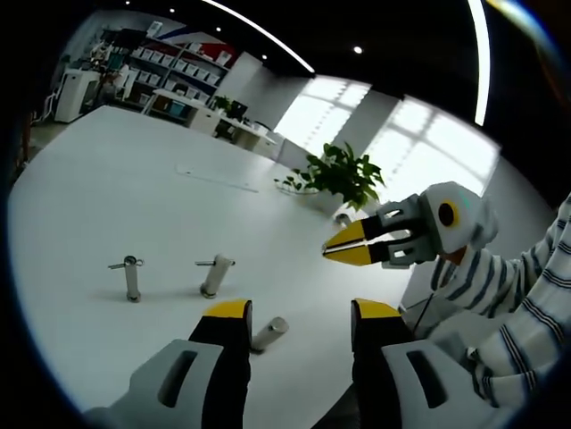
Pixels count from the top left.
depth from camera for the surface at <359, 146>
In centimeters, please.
Estimated at 263.4 centimeters.
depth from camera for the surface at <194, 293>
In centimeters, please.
The depth is 20.3 centimeters.
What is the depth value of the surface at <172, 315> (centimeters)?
The surface at <172, 315> sits about 15.9 centimeters away.
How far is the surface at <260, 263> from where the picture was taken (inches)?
Estimated at 13.4 inches.
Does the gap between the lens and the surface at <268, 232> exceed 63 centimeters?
No
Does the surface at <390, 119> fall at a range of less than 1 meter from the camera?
No
